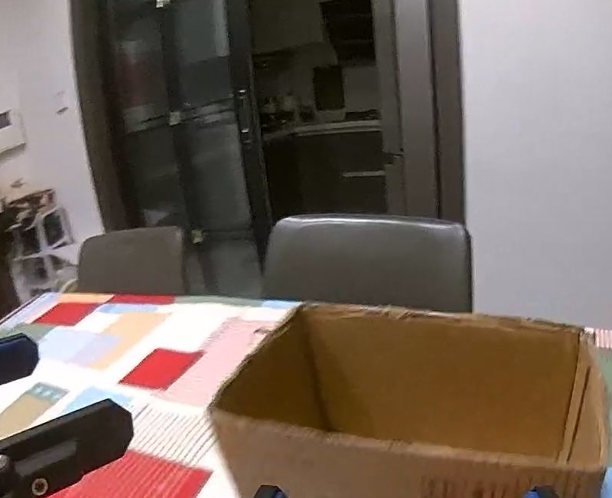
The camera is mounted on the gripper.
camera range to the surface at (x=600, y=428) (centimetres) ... 19.8
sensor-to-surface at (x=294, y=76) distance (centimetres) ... 394.7
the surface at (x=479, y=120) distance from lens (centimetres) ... 124.0
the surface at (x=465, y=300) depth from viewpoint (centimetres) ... 67.9
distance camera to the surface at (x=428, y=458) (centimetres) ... 20.8
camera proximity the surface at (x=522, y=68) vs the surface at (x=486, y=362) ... surface at (x=486, y=362)
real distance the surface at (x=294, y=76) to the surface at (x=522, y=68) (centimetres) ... 306.3
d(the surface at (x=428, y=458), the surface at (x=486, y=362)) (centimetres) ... 14.7
